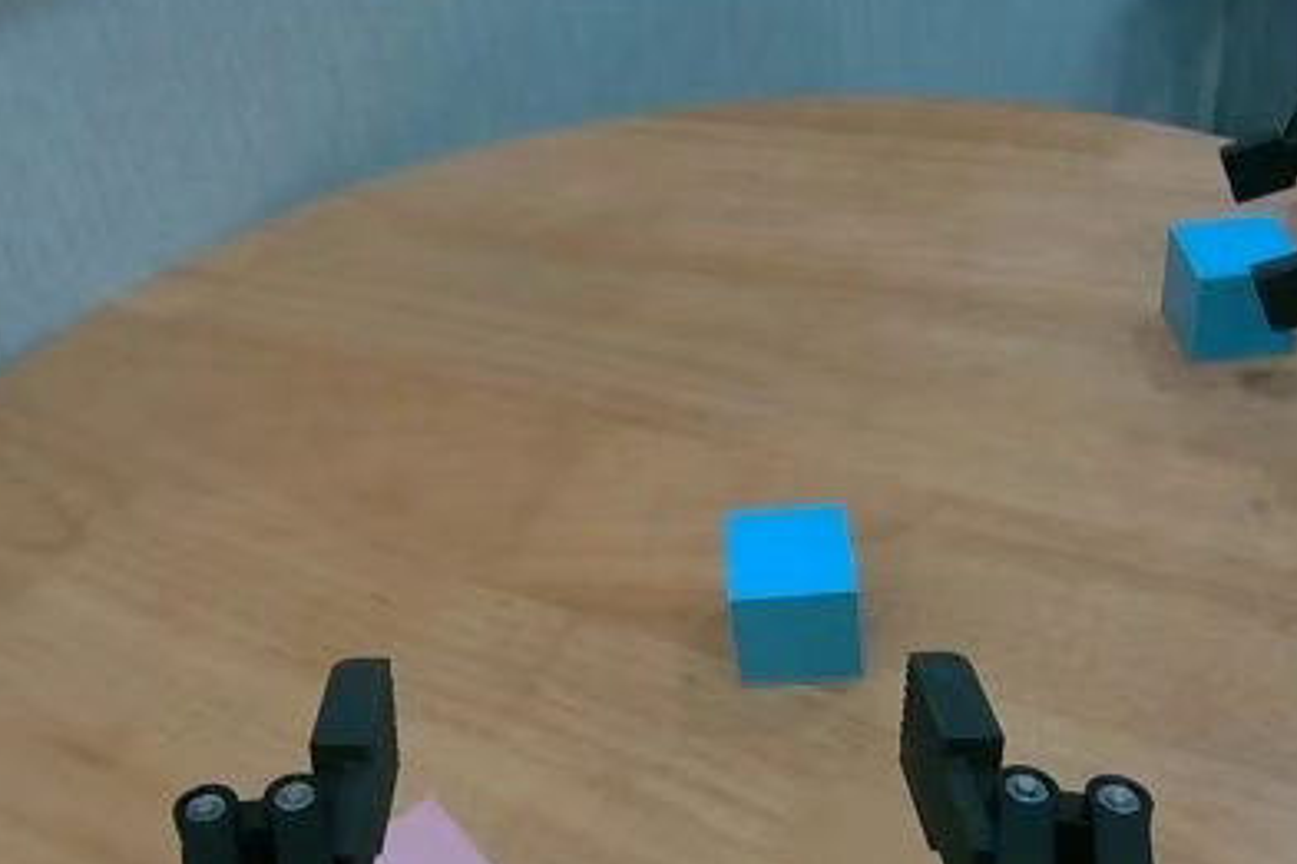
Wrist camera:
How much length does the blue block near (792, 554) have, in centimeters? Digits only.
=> 4
